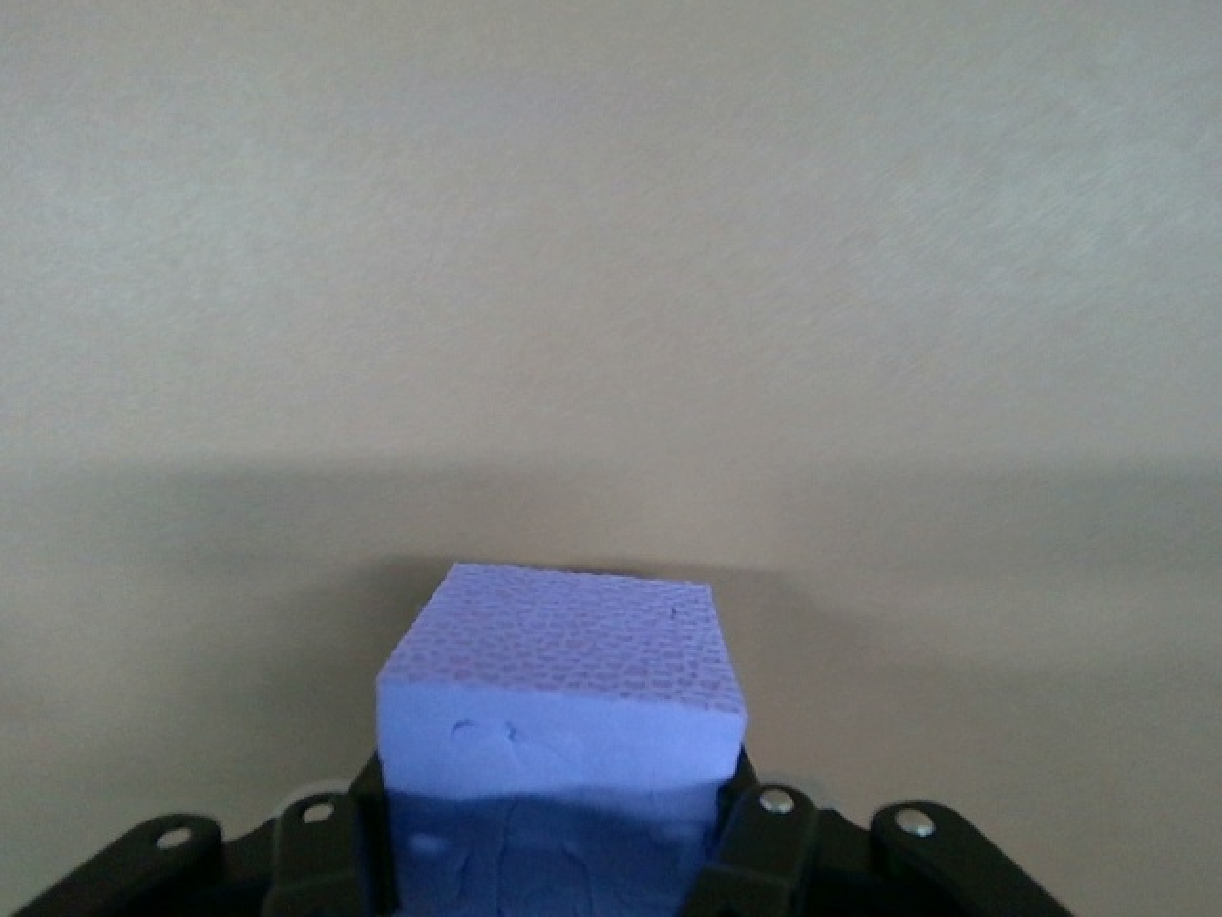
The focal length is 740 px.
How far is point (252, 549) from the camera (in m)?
0.23
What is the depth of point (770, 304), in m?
0.20
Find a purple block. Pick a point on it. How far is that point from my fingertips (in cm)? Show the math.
Where the fingertips would meet: pixel (566, 730), depth: about 16.4 cm
Purple block: pixel (562, 715), depth: about 11.6 cm
Ahead = object depth - fingertip depth = 11.6 - 16.4 = -4.8 cm
Right of the fingertips: about 0.2 cm
Down from the fingertips: about -2.0 cm
Total distance = sqrt(ahead^2 + right^2 + down^2) = sqrt((-4.8)^2 + 0.2^2 + (-2.0)^2) = 5.2 cm
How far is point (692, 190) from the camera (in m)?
0.20
